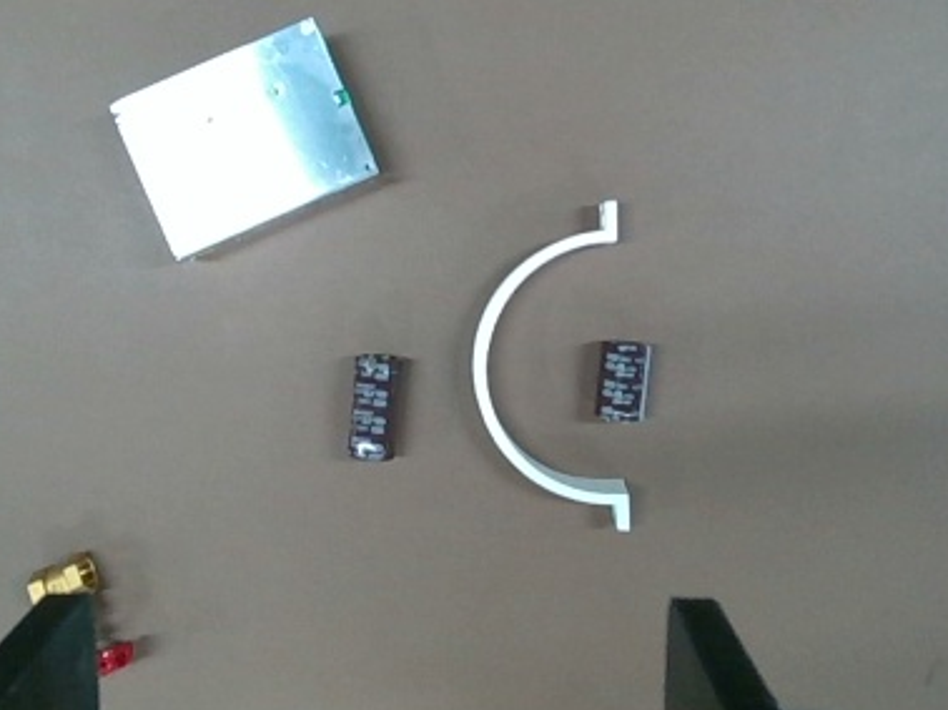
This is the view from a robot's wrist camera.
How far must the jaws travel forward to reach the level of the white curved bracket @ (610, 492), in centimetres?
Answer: Looks like 42.0 centimetres.
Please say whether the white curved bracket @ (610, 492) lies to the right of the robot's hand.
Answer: yep
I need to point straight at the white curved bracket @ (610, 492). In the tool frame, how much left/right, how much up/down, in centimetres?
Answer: It's 11.2 centimetres to the right and 10.2 centimetres down in the gripper's frame.
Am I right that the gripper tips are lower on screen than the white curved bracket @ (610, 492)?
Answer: Yep.
